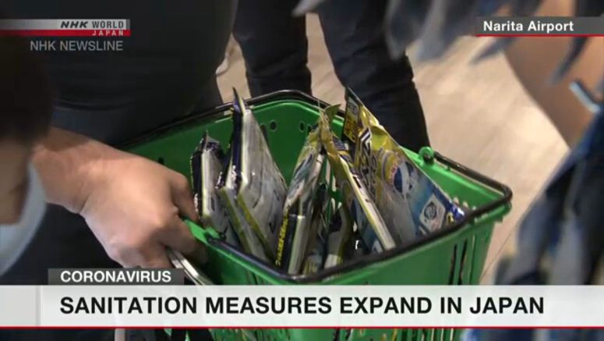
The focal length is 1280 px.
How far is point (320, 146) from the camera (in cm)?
131.9
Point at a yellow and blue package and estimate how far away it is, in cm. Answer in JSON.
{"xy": [300, 205], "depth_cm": 128.8}
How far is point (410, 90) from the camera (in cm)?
134.8
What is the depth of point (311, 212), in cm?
130.3
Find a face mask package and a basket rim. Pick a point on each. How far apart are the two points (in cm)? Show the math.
Face mask package: pixel (254, 183), depth ≈ 127.9 cm
Basket rim: pixel (356, 261), depth ≈ 122.9 cm
Gap across the image ≈ 12.4 cm
Depth gap = 127.9 - 122.9 = 5.0 cm
Distance = √(gap across the image² + depth gap²) = √(12.4² + 5.0²) = 13.4 cm
